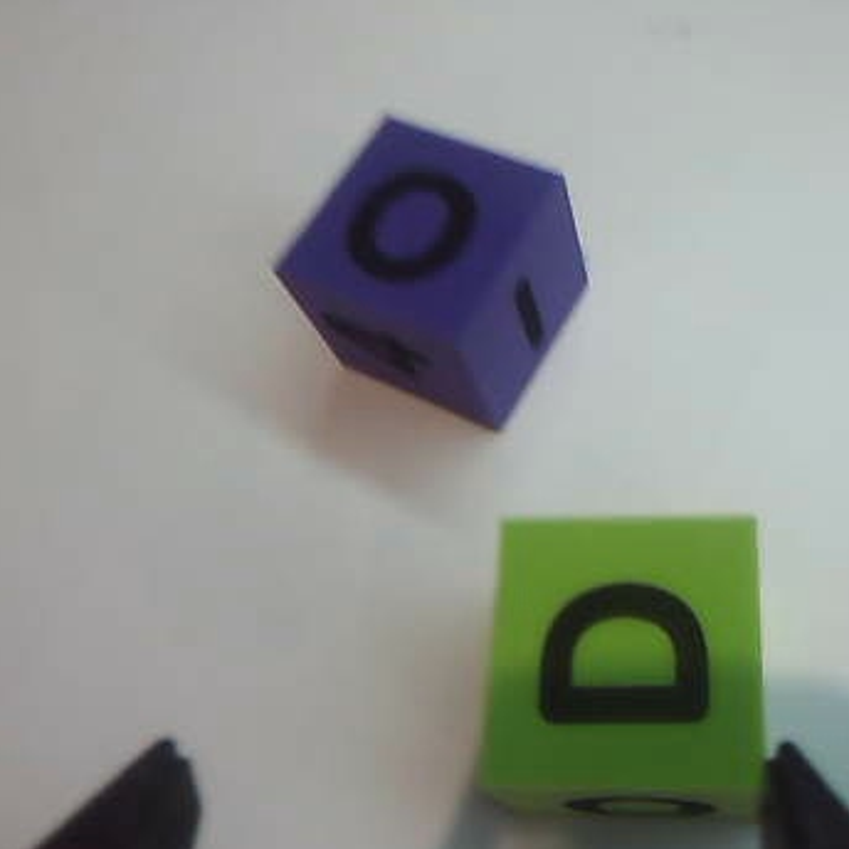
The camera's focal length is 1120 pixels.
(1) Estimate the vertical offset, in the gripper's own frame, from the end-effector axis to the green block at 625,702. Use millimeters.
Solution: down by 81 millimeters
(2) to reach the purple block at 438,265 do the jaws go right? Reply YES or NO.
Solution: NO
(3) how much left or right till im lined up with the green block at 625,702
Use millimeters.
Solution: right by 14 millimeters
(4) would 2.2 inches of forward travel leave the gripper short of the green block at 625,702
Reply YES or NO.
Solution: YES
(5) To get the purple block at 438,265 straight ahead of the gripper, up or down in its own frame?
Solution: down
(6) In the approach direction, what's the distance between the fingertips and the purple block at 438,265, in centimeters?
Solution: roughly 16.6 centimeters
